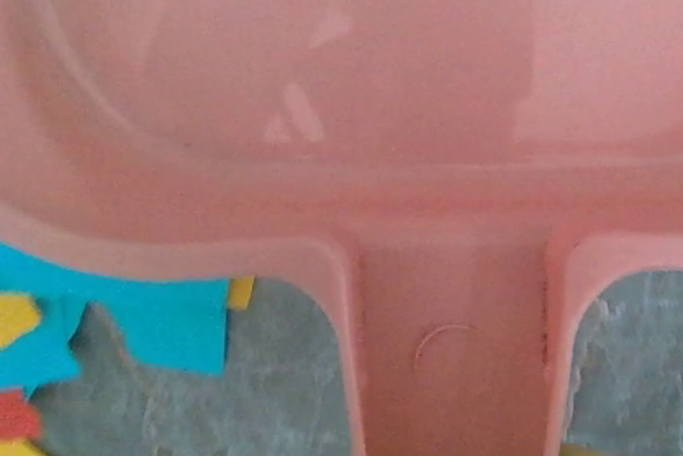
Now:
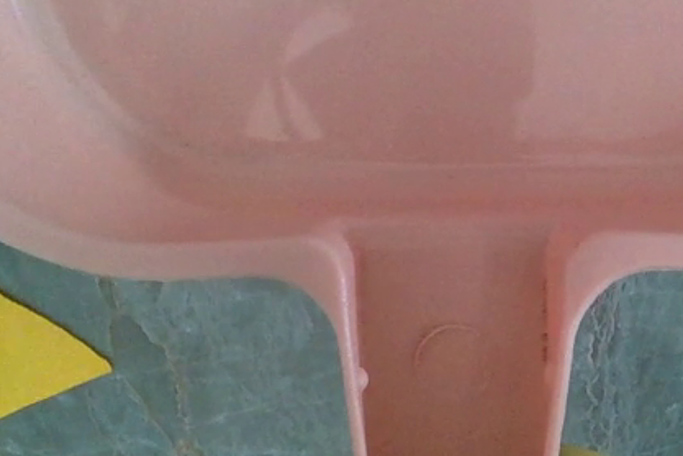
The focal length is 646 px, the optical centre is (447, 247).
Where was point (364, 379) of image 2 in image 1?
on the gripper
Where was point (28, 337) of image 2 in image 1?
out of view
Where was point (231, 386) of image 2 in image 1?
out of view
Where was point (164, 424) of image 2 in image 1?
out of view
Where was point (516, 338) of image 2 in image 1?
moved
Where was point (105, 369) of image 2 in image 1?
out of view
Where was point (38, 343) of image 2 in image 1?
out of view
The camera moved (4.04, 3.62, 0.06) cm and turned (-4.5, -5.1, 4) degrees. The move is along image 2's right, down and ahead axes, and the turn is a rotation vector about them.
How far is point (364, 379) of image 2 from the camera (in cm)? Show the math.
Same point in image 1: it moves with the camera, so can't triangulate
Estimated depth: about 6.6 cm
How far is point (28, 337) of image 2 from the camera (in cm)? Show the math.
Same point in image 1: out of view, so can't triangulate
Estimated depth: about 19.0 cm
